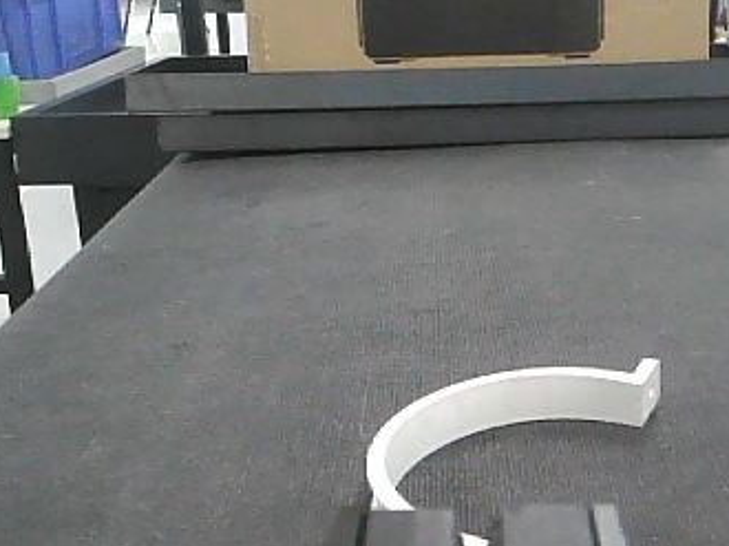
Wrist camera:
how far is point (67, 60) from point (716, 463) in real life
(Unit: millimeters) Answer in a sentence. The distance from point (716, 463) to point (67, 60) is 1552 mm.
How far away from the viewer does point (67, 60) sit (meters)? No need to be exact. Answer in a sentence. Looking through the camera, point (67, 60) is about 1.82 m away.
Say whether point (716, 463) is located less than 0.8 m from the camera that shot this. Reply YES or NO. YES
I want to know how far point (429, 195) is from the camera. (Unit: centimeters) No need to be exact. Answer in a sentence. In this image, the depth of point (429, 195) is roughly 92 cm.
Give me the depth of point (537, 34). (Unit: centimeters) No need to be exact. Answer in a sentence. Measured from the camera, point (537, 34) is 109 cm away.
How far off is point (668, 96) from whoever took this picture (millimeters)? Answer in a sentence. In this image, the depth of point (668, 96) is roughly 1065 mm.
